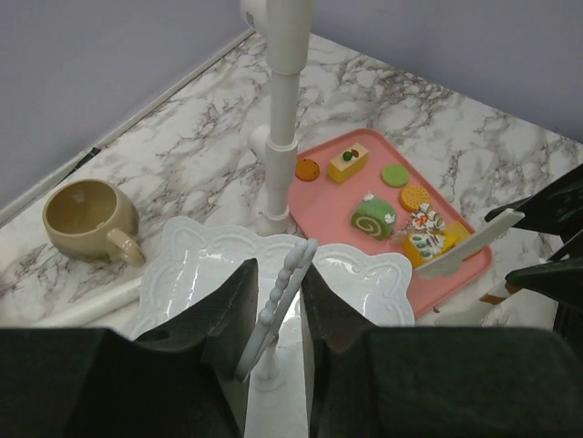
Prompt: distance from the spot at pixel column 282, row 401 to the spot at pixel column 145, row 393 in centimeters?
Response: 14.4

Prompt: distance from the spot at pixel column 435, row 46 to the spot at pixel column 114, row 273 in centimeters?
Response: 71.0

Prompt: distance from the spot at pixel column 19, row 123 to the spot at pixel column 27, row 24 in centimeters?
Response: 12.8

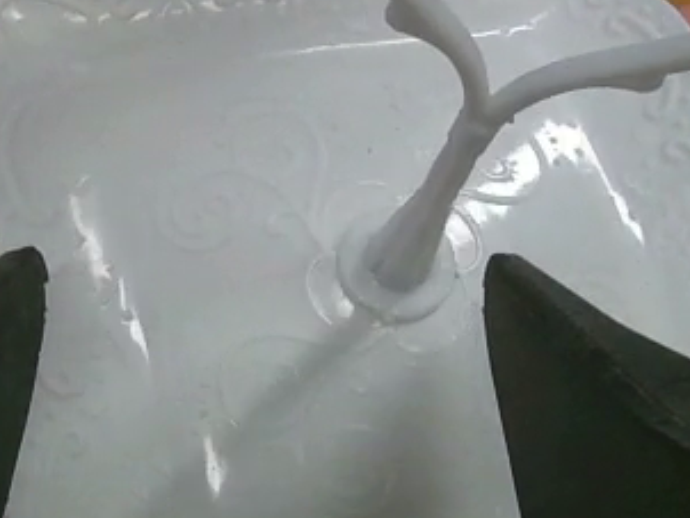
Prompt: distance from the spot at pixel column 446, row 295 to the spot at pixel column 218, row 505 in centimeters?
Response: 5.8

Prompt: distance from the spot at pixel column 154, row 192 to the spot at pixel column 524, row 325 in centimeters?
Response: 8.5

Prompt: distance from the spot at pixel column 666, row 140 to the spot at pixel column 407, row 441 in centimeters?
Response: 8.1

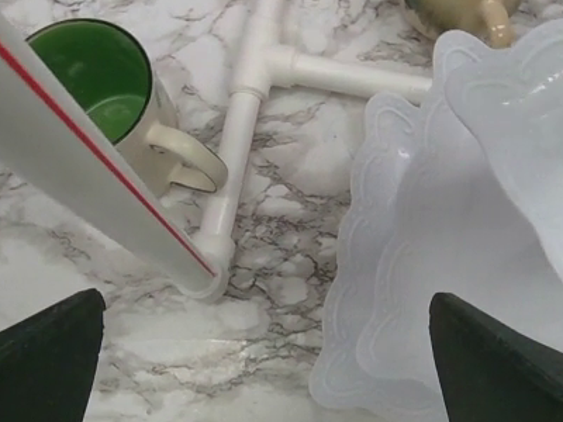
Prompt: distance from the spot at pixel column 455, row 249 to the spot at pixel column 445, row 370 in centimeters?
Response: 17.2

Prompt: distance from the spot at pixel column 346, row 405 to the spot at pixel column 283, row 128 in centimeters?
Response: 22.6

Prompt: distance from the spot at pixel column 401, row 59 to the spot at pixel column 515, row 356 in centimeters?
Response: 41.7

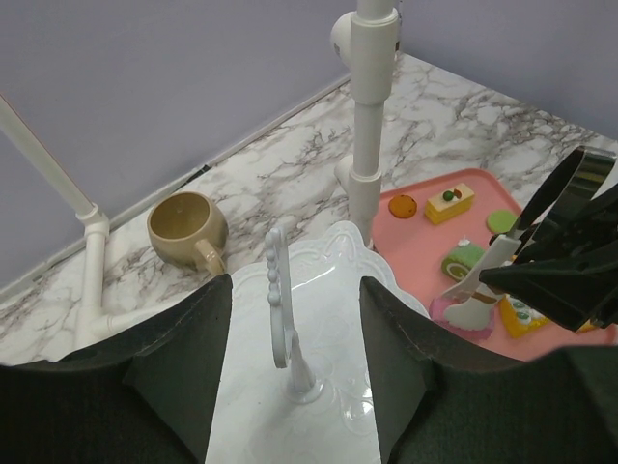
Prompt: distance from the spot at pixel column 423, row 419 to the spot at pixel column 61, row 16 in centimeters?
Response: 56.0

Prompt: distance from the spot at pixel column 559, row 315 to the spot at pixel column 182, row 95 in centimeters?
Response: 56.9

Prompt: distance from the spot at pixel column 545, row 85 to the spot at pixel column 385, row 393 in centimeters?
Response: 79.0

